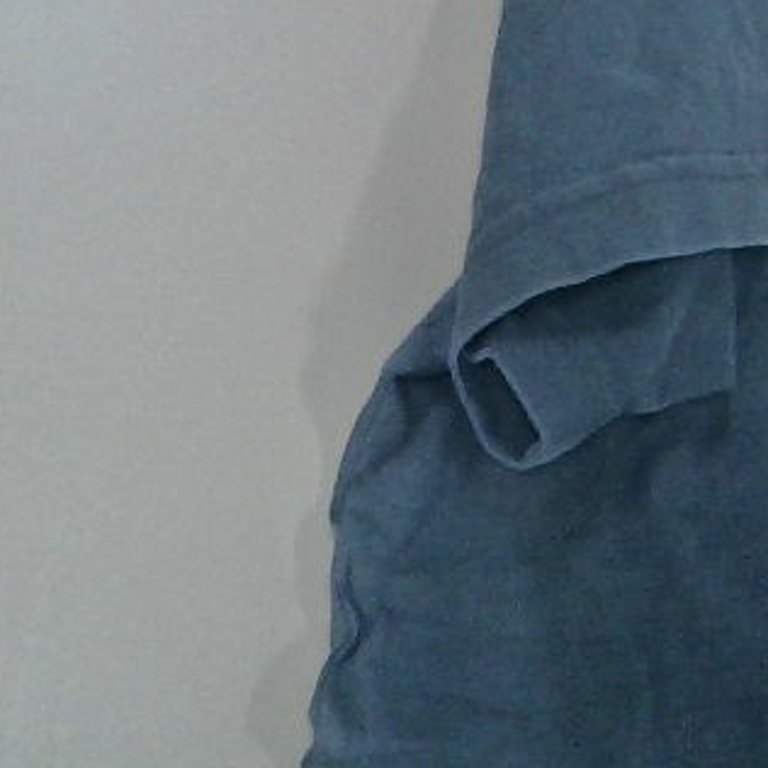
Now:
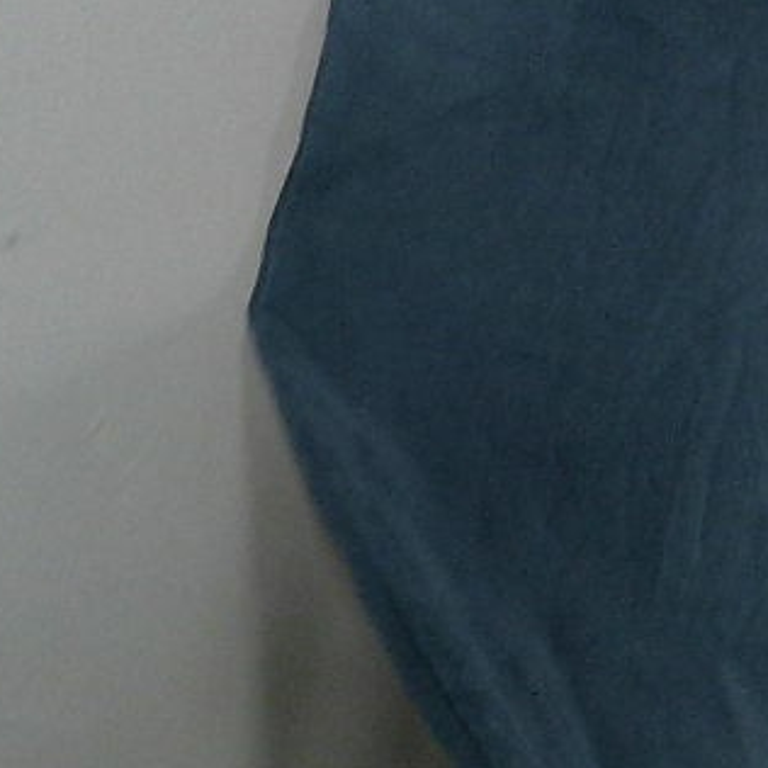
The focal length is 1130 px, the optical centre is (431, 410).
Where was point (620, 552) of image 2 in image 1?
out of view
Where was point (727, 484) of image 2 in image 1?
out of view
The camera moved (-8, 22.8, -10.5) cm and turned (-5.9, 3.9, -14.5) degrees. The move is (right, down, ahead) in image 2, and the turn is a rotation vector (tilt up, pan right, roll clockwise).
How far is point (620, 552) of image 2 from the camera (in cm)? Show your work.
Match in image 1: out of view, so can't triangulate
Estimated depth ≈ 28.3 cm
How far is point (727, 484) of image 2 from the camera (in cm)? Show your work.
Match in image 1: out of view, so can't triangulate
Estimated depth ≈ 29.6 cm
